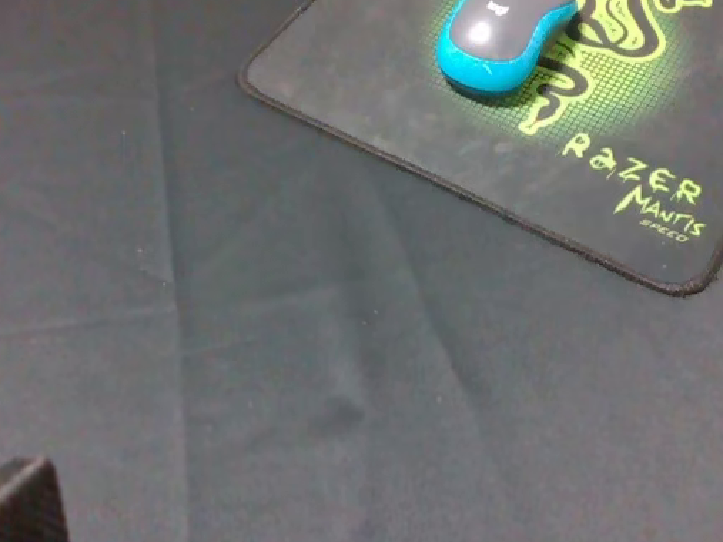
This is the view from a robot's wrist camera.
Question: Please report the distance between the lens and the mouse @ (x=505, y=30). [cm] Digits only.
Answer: 44.6

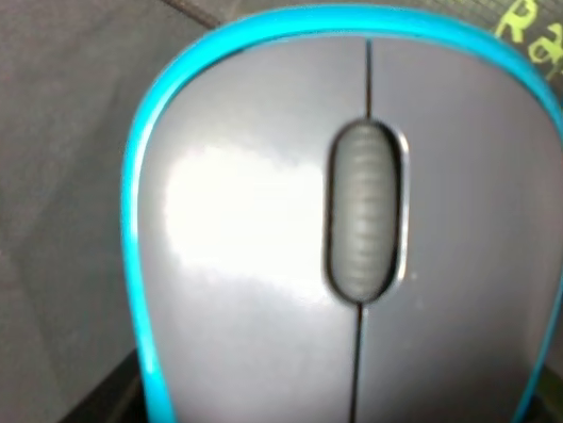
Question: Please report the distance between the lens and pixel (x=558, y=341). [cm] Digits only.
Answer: 27.3

